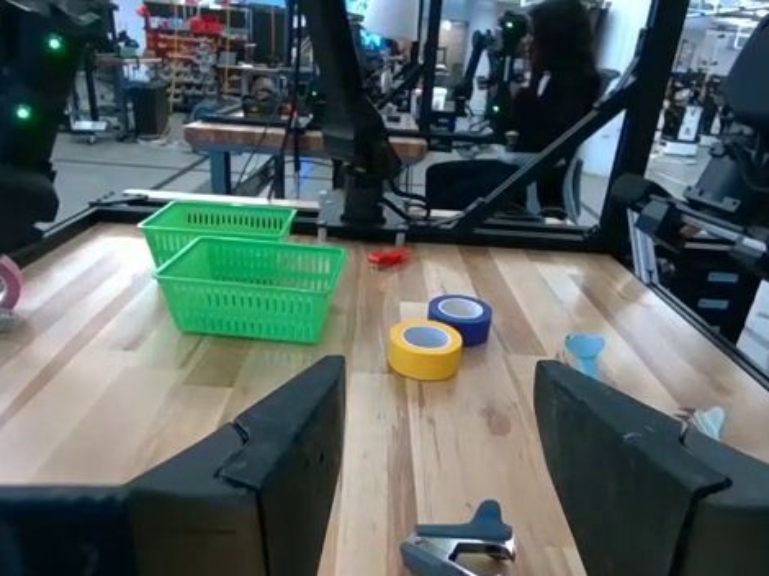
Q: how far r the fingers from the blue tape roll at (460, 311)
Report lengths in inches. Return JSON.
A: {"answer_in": 15.9}
